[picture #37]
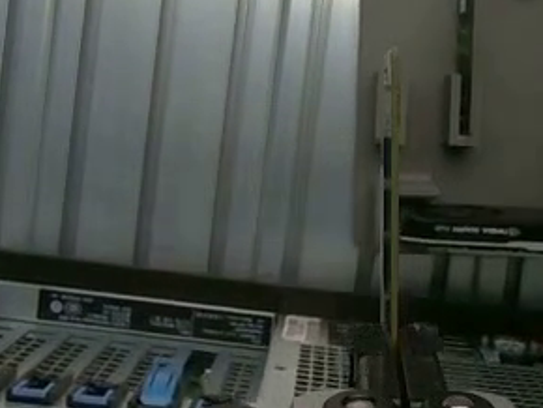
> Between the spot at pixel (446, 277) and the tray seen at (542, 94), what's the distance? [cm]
10.9
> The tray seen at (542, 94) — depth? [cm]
36.6
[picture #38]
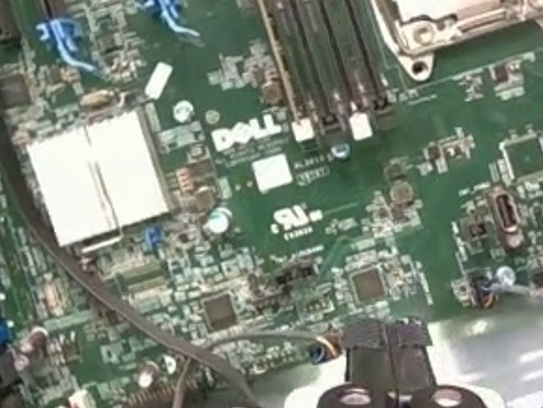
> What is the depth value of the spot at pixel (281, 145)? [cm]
28.9
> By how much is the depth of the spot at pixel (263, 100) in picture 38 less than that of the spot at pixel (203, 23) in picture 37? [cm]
9.8
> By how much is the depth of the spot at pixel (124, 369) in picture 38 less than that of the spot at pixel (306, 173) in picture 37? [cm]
8.4
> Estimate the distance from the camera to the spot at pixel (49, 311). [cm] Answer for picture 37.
39.5
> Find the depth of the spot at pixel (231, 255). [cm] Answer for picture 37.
39.8
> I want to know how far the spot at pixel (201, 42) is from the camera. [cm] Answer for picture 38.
28.7
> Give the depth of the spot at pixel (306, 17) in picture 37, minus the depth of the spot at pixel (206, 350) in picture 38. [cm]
9.0
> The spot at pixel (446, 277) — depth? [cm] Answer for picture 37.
39.2
